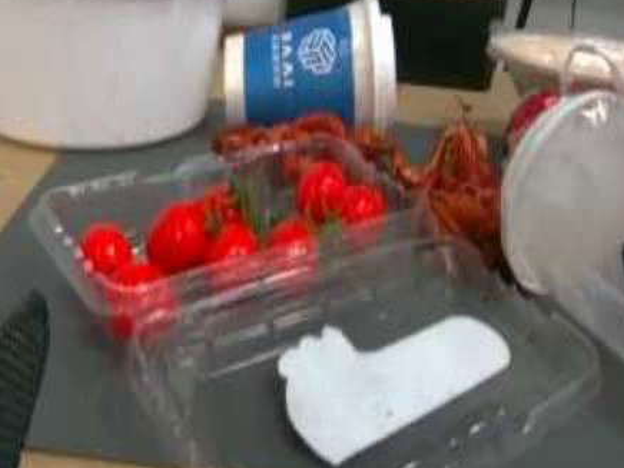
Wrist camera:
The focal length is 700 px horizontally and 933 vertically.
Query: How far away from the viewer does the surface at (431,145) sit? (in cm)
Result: 57 cm.
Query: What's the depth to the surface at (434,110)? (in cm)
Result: 66 cm.
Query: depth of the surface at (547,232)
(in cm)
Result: 34 cm.
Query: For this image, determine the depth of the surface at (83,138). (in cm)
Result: 46 cm.
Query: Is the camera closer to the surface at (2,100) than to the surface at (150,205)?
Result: No.
